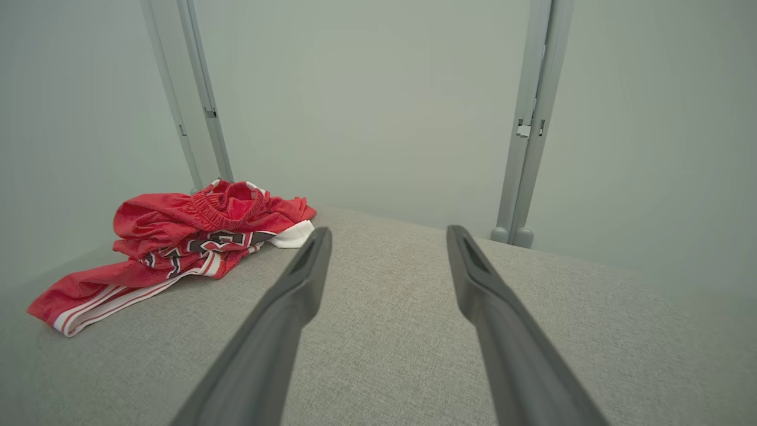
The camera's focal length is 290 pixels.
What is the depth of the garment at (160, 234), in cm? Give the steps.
True span ≈ 10.8 cm
Edges: (145, 194), (179, 280)
Span in the image = √((179 − 145)² + (280 − 194)²) = 92 px
Depth = focal length × true span ÷ span in the image = 290 × 10.8 ÷ 92 = 34.0 cm
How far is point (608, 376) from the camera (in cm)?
22.7
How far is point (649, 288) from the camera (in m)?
0.336
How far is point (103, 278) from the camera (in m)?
0.303
